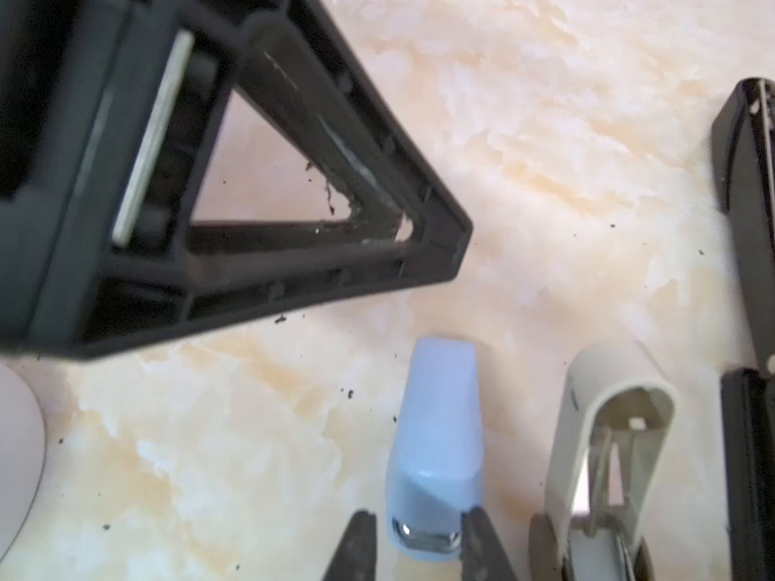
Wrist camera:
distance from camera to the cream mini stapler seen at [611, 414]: 11.0 cm
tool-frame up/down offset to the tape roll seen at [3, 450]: Down: 2.3 cm
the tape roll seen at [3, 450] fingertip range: 13.3 cm
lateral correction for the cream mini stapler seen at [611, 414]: Right: 4.7 cm
